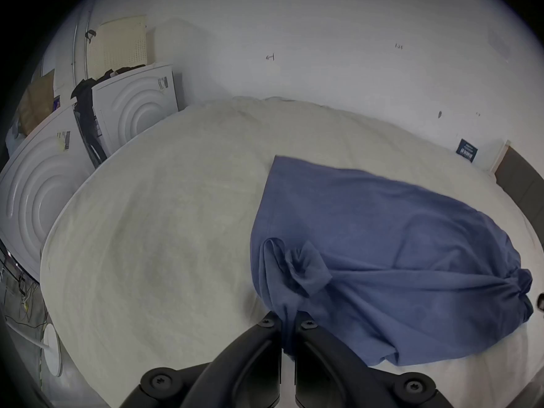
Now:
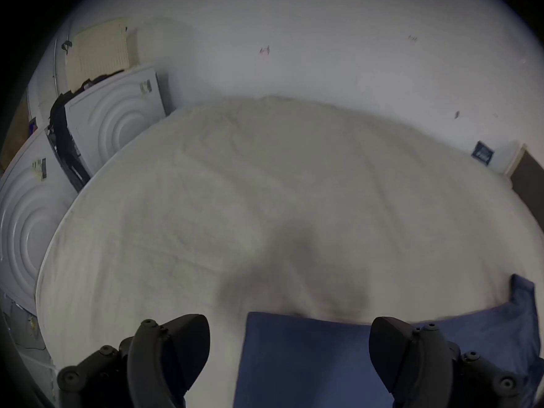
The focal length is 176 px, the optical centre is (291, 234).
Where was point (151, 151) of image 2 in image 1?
[175, 131]
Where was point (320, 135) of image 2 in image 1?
[311, 124]
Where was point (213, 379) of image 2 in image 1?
[218, 246]
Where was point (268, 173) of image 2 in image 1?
[270, 142]
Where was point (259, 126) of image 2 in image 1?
[264, 117]
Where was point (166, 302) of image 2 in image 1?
[191, 204]
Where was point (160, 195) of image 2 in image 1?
[188, 153]
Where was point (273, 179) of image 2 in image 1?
[273, 145]
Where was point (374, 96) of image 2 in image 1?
[363, 99]
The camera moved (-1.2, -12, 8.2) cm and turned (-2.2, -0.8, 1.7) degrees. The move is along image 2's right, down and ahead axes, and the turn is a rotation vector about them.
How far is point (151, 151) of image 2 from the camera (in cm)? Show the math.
Match in image 1: (175, 131)
Lens distortion: too large to triangulate
Depth by eye ~ 33.2 cm
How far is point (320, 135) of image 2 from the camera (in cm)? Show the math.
Match in image 1: (311, 124)
Lens distortion: too large to triangulate
Depth by eye ~ 36.9 cm
